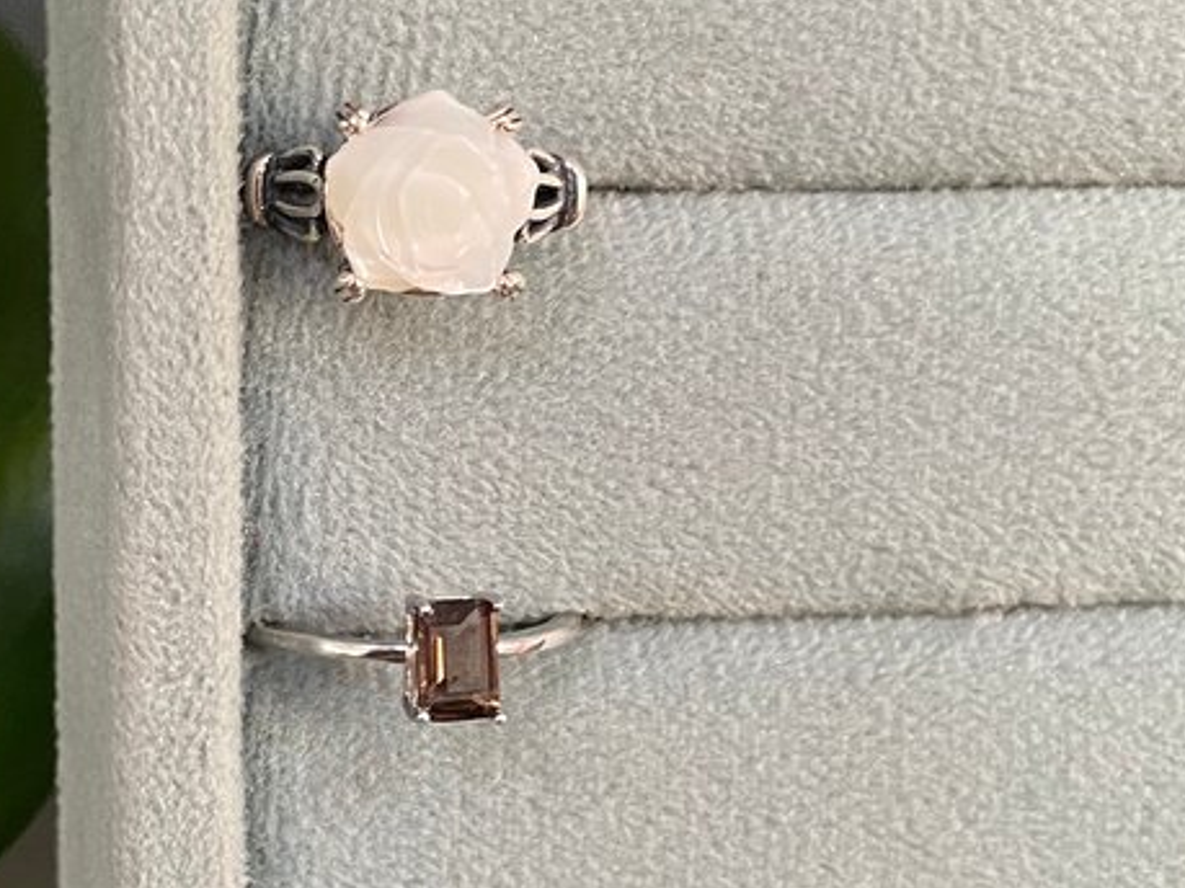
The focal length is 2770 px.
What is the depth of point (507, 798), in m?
0.173
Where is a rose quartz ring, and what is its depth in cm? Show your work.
Position in the image: (419, 197)
Endpoints: (243, 194), (582, 200)
Apparent span = √((582 − 243)² + (200 − 194)²) = 339 px
Actual span ≈ 1.9 cm
Depth = focal length × actual span ÷ apparent span = 2770 × 1.9 ÷ 339 = 15.5 cm
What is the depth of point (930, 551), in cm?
17.6
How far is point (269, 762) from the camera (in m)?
0.170
